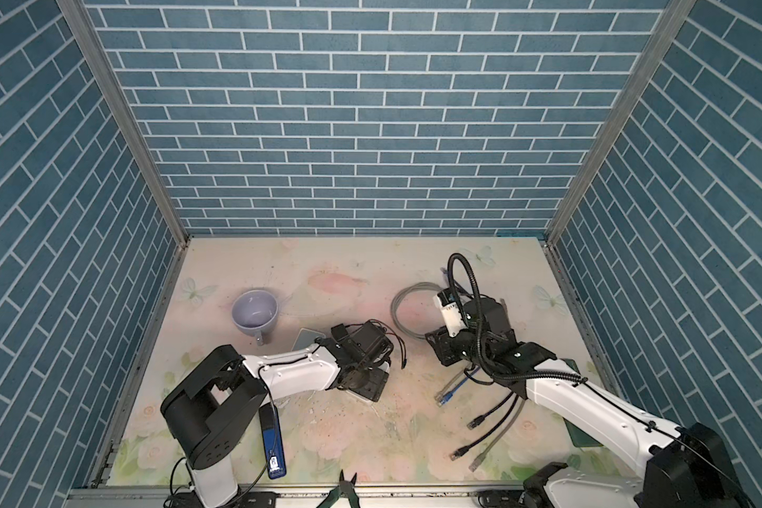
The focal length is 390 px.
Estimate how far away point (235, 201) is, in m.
1.18
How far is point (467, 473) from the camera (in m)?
0.81
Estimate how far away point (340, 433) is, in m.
0.86
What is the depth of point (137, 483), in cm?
79.5
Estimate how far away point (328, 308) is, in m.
1.08
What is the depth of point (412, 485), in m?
0.81
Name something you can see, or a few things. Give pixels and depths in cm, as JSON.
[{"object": "green handled pliers", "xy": [345, 486], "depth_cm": 78.0}]
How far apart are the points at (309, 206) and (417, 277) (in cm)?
39.3
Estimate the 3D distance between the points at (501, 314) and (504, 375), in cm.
10.1
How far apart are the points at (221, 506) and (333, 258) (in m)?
0.72
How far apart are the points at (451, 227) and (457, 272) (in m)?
0.18
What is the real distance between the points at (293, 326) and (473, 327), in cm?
50.8
